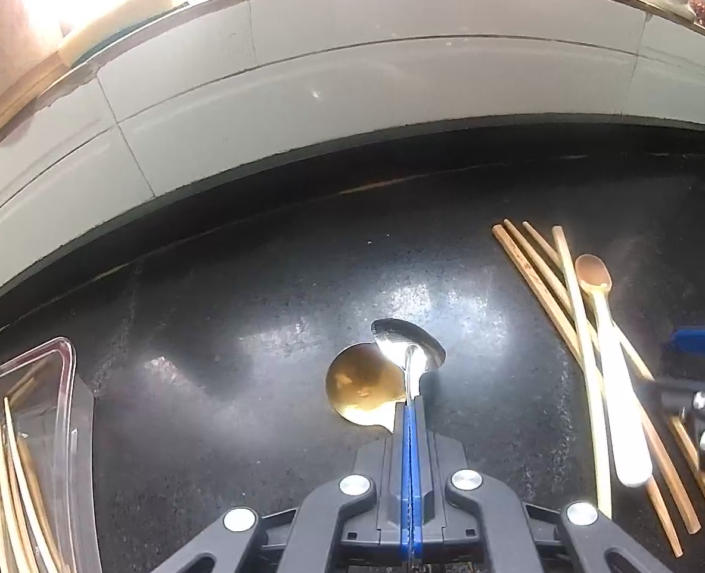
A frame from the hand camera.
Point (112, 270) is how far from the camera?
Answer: 0.289m
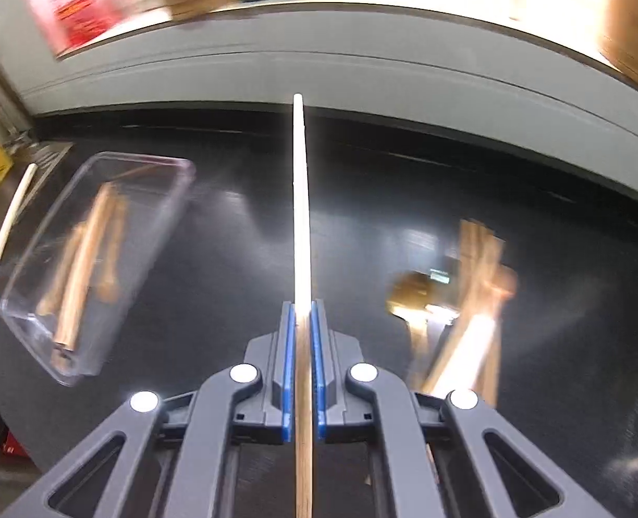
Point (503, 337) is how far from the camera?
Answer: 0.248m
